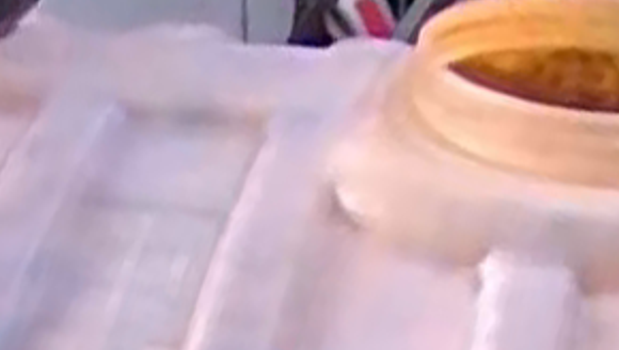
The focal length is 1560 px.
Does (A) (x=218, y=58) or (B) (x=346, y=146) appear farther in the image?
(A) (x=218, y=58)

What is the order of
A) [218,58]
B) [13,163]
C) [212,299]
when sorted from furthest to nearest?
1. [218,58]
2. [13,163]
3. [212,299]

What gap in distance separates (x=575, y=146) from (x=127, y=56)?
13.83 inches

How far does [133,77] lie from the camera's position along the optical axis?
106.8 cm

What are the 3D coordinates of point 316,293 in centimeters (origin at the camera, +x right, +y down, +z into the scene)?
(0.4, 6.5, 86.1)

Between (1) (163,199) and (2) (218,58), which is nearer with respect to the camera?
(1) (163,199)

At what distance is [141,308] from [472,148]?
0.220 metres

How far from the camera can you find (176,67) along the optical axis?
1.072 metres

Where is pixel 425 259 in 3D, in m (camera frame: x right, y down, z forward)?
(0.064, 0.047, 0.872)

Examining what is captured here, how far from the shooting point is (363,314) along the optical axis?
2.773ft

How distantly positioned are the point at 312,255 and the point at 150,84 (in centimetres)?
24.2

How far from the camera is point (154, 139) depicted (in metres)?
1.009

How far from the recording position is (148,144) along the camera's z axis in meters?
1.007

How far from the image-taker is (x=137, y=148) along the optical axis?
3.300 feet

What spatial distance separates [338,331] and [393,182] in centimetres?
11.3

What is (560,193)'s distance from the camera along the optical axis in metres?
0.913

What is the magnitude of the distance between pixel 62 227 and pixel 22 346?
0.092m

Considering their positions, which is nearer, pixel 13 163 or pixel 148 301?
pixel 148 301

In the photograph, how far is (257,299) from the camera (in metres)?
0.868

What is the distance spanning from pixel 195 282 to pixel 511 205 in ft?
0.610

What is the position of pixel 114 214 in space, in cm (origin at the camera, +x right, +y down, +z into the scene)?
(-11.9, 2.4, 94.6)

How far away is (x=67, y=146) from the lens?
102.7 cm

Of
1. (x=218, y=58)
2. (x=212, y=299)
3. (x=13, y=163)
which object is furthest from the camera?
(x=218, y=58)
